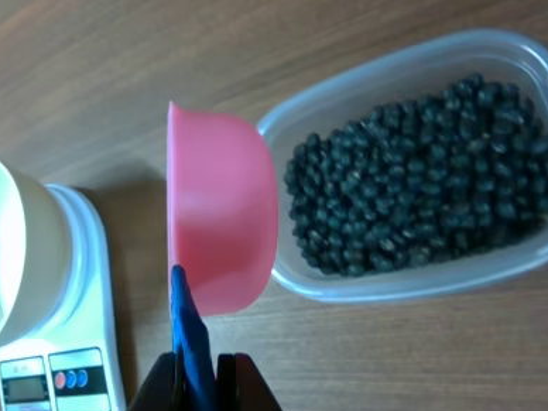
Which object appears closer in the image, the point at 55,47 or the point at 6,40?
the point at 55,47

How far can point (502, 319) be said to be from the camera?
276 millimetres

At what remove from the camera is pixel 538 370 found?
265 millimetres

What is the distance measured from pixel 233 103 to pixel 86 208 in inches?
6.35

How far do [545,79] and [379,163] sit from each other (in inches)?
3.20

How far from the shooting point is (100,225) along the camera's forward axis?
0.394 meters

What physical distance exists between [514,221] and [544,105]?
0.054m

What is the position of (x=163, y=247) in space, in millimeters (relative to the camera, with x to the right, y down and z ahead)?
(-94, 36, 379)

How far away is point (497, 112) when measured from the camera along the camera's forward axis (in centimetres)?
24.5

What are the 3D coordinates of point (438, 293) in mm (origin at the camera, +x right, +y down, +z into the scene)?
(76, 41, 227)

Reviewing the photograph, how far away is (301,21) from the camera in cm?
35.8

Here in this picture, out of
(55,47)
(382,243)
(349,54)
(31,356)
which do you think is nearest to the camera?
(382,243)

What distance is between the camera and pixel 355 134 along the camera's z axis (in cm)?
27.6

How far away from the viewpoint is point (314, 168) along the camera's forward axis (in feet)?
0.951

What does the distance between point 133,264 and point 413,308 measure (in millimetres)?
228

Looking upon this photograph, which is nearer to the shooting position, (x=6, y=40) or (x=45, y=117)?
(x=45, y=117)

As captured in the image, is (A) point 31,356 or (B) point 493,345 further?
(A) point 31,356

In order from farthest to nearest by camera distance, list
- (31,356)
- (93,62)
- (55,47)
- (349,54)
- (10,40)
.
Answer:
(10,40), (55,47), (93,62), (31,356), (349,54)

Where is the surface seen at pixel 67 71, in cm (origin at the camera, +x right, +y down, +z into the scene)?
(-22.3, -14.5, 46.8)

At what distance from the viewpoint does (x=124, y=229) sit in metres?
0.400

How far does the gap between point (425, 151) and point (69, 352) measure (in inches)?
12.72

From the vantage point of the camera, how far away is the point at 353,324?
0.308 m

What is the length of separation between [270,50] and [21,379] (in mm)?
371
